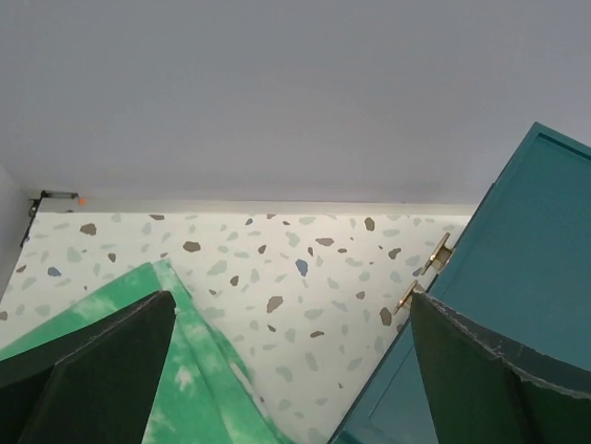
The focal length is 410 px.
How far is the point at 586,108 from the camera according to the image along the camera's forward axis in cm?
40.9

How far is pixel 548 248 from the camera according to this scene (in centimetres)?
27.9

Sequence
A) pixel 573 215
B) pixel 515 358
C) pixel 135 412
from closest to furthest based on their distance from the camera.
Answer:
pixel 515 358 → pixel 135 412 → pixel 573 215

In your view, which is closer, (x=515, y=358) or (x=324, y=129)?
(x=515, y=358)

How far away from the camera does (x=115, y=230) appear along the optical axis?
1.506 feet

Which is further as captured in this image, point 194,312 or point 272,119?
point 272,119

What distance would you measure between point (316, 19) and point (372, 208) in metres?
0.24

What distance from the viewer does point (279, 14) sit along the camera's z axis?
322 millimetres

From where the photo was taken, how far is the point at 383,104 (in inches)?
15.64

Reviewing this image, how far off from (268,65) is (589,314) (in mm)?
310

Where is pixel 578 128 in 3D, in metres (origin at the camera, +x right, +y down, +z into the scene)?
(0.310, -0.103, 0.431)

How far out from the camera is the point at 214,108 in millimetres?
397

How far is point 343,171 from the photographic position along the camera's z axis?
47.7cm

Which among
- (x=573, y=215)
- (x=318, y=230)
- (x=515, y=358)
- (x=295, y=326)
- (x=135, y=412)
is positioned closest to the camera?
(x=515, y=358)

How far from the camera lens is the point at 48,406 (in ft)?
0.26

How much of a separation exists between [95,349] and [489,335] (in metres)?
0.10

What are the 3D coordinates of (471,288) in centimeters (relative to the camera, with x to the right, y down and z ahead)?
(11.4, 4.3, 25.7)

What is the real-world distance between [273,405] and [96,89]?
12.75 inches

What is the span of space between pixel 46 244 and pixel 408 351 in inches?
15.67

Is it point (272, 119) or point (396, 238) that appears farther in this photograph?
point (396, 238)

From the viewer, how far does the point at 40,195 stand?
49.2 centimetres

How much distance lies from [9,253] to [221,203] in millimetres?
231

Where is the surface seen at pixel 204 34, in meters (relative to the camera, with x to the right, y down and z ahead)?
(-0.073, -0.151, 0.335)
